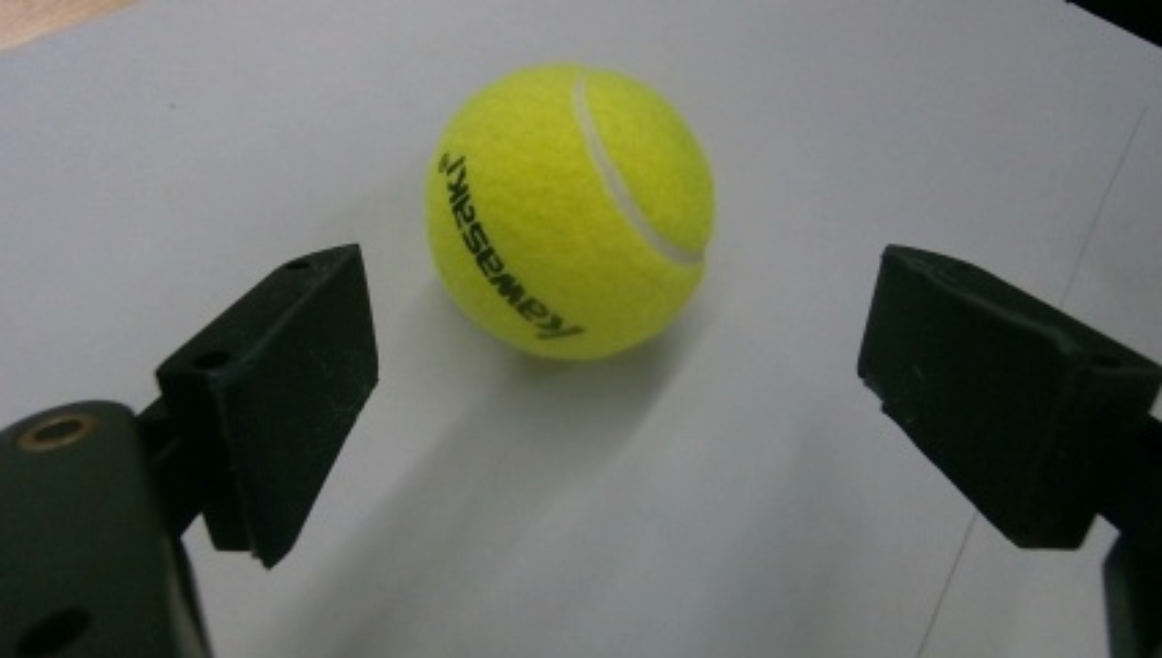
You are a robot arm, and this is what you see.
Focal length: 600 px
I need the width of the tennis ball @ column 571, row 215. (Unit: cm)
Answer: 6.0 cm.
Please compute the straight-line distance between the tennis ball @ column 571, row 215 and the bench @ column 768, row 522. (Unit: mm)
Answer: 90 mm.
